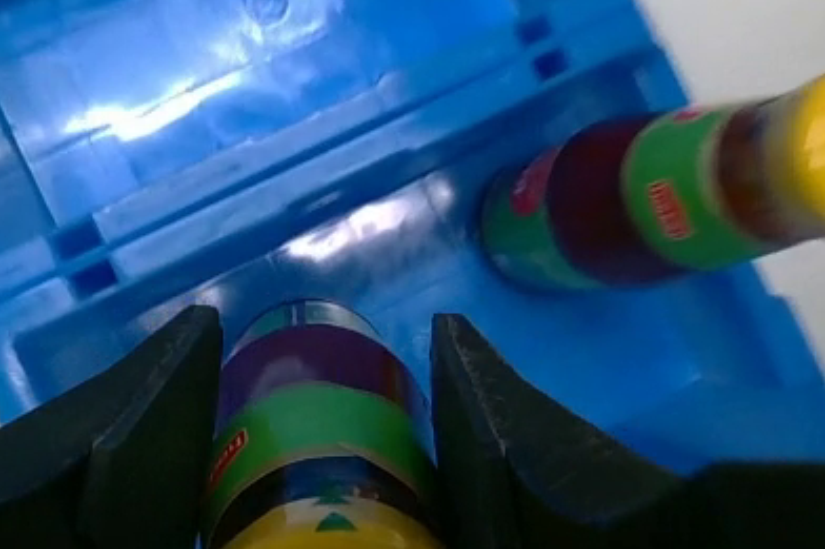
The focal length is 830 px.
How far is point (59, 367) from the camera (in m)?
0.22
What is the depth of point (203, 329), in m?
0.14
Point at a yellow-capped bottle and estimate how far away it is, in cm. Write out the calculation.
Position in the image: (649, 198)
Edges: (706, 108), (736, 261)
Apparent size = sqrt((736 - 706)**2 + (261 - 108)**2) = 156 px
True size ~ 3.5 cm
Depth = focal length * true size / apparent size = 830 * 3.5 / 156 = 18.6 cm
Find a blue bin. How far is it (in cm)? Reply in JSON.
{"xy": [194, 13], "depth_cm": 32.8}
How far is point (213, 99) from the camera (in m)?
0.33
